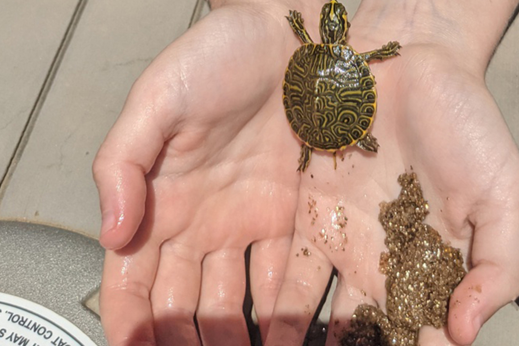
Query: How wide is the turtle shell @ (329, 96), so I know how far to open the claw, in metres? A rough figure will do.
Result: 0.03m.
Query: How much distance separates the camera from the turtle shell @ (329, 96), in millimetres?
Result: 238mm.
